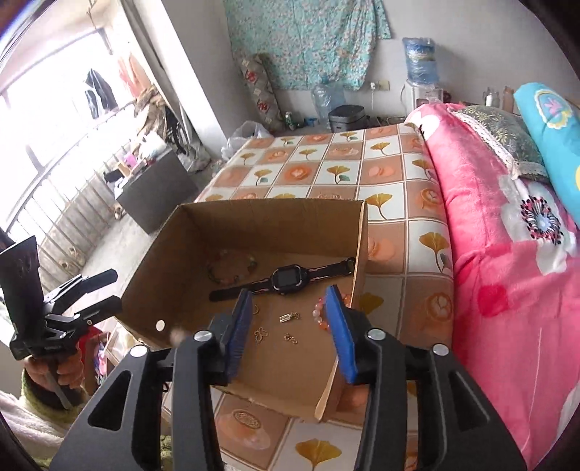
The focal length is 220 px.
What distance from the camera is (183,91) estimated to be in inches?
53.41

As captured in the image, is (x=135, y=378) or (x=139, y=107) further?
(x=139, y=107)

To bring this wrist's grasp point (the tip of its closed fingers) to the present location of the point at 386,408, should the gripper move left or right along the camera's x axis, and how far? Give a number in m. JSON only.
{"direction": "right", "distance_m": 0.025}

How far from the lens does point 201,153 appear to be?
5.974 ft

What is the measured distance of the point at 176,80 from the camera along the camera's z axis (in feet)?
4.202

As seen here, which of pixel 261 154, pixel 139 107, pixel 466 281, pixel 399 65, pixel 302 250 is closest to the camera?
pixel 466 281

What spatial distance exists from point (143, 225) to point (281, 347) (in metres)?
1.589

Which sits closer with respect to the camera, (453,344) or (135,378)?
(135,378)

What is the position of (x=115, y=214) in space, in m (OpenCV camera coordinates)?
(-1.896, -0.275, 1.911)

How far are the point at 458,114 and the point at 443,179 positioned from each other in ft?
0.901

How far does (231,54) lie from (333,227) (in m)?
2.132

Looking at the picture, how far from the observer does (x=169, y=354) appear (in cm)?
6.9

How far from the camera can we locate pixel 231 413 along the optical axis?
0.219 meters

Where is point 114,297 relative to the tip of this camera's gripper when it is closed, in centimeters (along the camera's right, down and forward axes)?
(-16.0, 1.7, 2.4)

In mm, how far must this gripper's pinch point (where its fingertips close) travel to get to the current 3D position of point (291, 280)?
183

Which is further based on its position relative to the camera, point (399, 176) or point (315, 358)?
point (399, 176)

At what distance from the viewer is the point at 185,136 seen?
1.737 m

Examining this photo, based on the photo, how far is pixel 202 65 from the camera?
1244mm

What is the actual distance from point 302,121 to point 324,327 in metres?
2.056

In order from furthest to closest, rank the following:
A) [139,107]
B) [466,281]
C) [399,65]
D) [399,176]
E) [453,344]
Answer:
[139,107] > [399,65] > [399,176] > [466,281] > [453,344]

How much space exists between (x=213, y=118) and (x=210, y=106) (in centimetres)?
11.1

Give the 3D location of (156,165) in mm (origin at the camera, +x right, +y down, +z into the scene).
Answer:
(-921, -518, 1313)

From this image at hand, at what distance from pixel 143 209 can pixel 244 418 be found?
1.576 m

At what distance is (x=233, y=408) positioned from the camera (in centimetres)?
22.4

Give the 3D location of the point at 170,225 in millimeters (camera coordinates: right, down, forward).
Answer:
(-195, -23, 335)

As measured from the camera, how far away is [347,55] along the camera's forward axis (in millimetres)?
1289

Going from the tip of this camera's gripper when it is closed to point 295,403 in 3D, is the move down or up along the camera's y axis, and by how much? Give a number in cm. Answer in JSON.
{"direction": "down", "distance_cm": 15.7}
